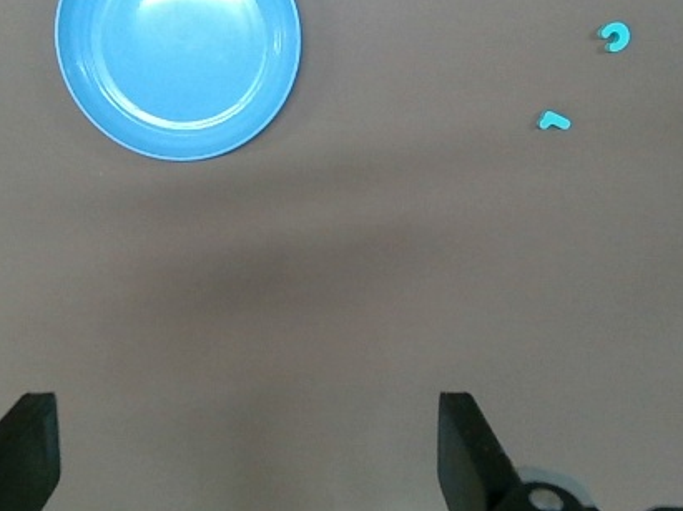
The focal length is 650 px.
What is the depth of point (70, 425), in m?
0.612
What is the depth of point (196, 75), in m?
0.543
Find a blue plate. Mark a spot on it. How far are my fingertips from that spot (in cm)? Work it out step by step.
Where the fingertips would meet: at (250, 406), depth ≈ 16.4 cm
Blue plate: at (176, 14), depth ≈ 53.3 cm
Ahead = object depth − fingertip depth = 53.3 − 16.4 = 36.9 cm
Right of the fingertips ≈ -8.4 cm
Down from the fingertips ≈ -18.6 cm
Distance = √(ahead² + right² + down²) = √(36.9² + (-8.4)² + (-18.6)²) = 42.2 cm
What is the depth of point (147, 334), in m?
0.595
